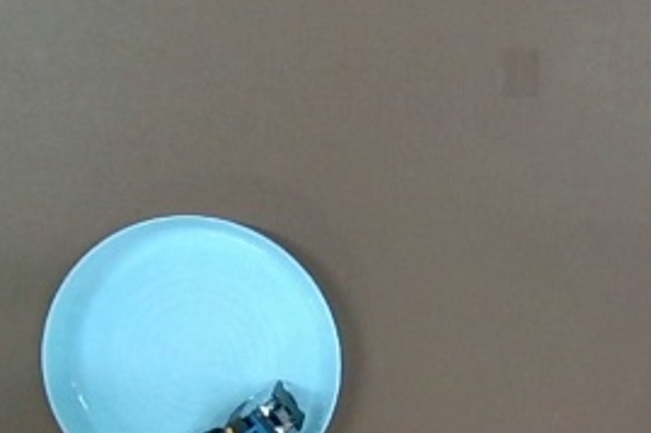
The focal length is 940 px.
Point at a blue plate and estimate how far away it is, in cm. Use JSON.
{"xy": [146, 335], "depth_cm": 59.3}
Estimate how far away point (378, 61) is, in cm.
57.6
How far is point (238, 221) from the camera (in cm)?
58.7
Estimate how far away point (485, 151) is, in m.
0.585
